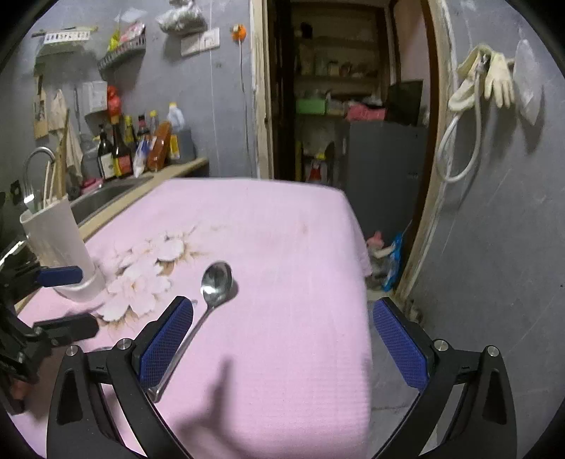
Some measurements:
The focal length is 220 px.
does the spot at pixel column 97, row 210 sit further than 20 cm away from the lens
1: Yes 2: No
1
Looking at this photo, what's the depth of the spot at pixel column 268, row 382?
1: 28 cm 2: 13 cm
2
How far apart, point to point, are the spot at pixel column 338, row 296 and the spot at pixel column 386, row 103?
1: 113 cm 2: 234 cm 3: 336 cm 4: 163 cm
4
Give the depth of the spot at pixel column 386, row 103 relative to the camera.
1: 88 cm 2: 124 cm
2
